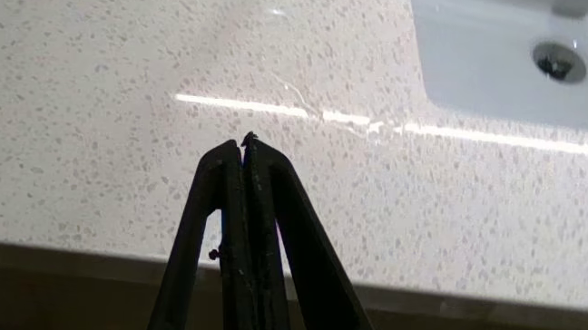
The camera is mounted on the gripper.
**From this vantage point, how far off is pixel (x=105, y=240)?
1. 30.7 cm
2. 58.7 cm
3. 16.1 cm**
1

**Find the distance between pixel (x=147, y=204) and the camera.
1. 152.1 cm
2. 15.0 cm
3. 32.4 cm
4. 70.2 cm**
3

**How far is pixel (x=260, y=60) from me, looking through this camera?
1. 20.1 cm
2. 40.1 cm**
2

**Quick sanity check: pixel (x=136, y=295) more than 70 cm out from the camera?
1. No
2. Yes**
1

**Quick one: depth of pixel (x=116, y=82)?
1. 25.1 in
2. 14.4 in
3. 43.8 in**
2

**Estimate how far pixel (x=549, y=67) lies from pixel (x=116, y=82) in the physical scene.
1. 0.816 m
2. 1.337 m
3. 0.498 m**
3

